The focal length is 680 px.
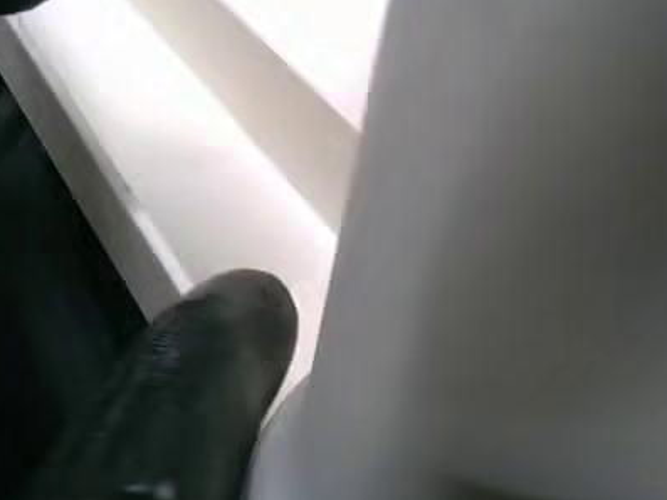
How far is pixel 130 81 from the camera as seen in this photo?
0.207m

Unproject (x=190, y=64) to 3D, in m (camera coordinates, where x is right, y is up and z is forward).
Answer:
(-0.045, 0.059, 0.215)

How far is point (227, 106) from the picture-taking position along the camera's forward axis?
0.207 m

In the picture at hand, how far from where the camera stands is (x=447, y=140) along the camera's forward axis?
0.167 ft

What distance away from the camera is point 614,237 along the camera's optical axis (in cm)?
5.0

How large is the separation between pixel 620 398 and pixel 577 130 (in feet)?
0.080

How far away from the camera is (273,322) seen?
0.086 m

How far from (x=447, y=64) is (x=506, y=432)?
3.2cm

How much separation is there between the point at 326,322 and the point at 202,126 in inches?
5.91

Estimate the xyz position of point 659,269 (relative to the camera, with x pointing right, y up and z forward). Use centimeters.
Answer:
(2.5, -0.1, 5.0)

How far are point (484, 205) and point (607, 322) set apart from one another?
1.4 centimetres

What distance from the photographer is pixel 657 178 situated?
47 millimetres

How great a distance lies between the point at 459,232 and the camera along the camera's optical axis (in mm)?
54

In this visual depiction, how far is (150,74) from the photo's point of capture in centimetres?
21.1

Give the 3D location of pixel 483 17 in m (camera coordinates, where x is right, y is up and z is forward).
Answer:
(0.010, 0.016, 0.046)

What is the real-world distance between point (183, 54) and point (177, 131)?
1.34 inches

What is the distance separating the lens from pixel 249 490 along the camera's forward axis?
0.226 feet
